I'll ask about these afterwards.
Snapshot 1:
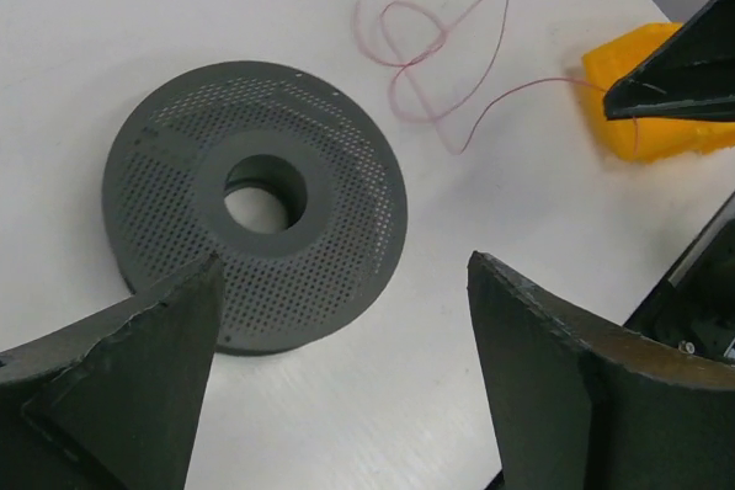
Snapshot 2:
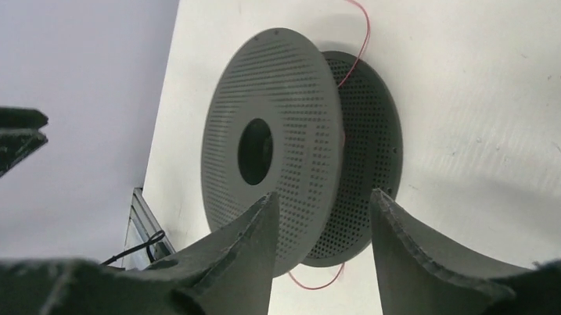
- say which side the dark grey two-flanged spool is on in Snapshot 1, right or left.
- left
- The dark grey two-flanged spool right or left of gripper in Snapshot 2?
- right
